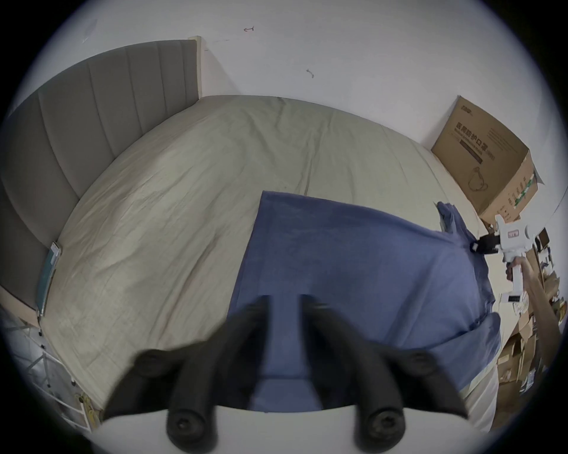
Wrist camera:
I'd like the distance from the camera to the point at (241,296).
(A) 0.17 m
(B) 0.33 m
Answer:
A
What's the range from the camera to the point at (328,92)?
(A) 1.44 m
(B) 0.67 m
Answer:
B
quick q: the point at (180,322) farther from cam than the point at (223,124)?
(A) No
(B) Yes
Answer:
A
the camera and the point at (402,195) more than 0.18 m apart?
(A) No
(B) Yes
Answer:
B
